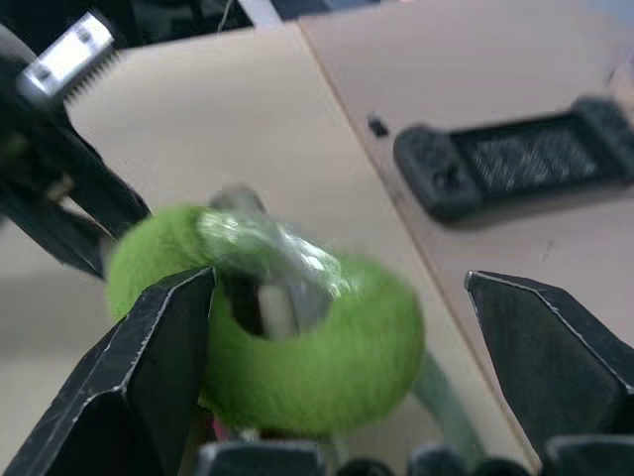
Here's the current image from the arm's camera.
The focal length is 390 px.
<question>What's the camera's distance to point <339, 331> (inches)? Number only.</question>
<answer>3.7</answer>
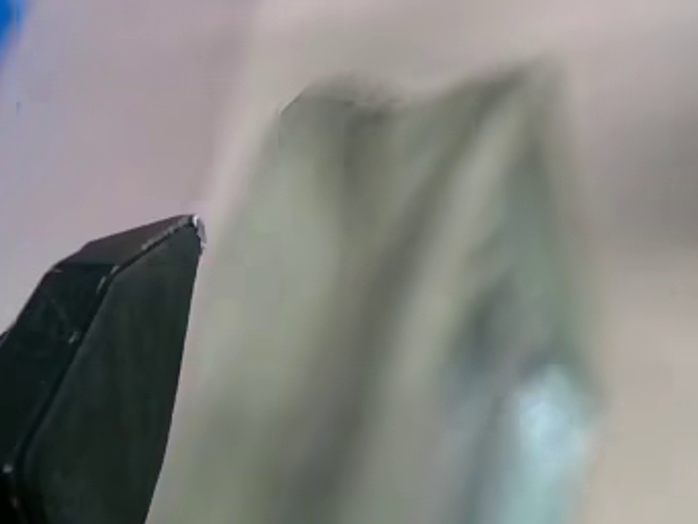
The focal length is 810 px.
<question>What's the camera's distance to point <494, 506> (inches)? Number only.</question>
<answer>11.8</answer>
